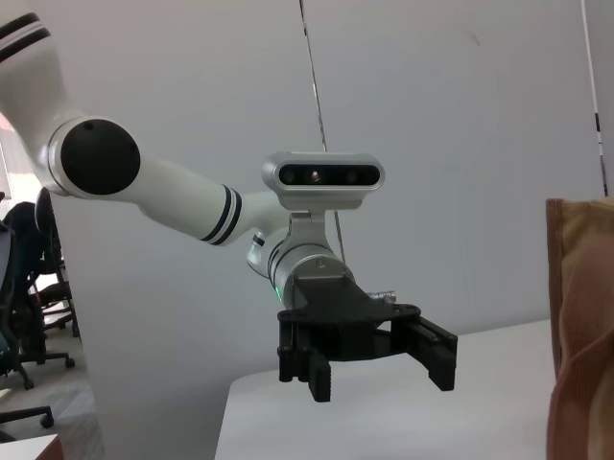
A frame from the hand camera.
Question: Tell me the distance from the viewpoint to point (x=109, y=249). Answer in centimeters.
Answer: 82.6 centimeters

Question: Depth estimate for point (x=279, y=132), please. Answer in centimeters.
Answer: 82.4 centimeters

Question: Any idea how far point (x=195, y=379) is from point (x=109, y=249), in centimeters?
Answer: 22.5 centimeters

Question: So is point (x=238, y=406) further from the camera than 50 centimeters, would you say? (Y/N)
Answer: Y

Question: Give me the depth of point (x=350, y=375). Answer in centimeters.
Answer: 79.7 centimeters

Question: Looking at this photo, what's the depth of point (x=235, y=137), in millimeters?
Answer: 820 millimeters

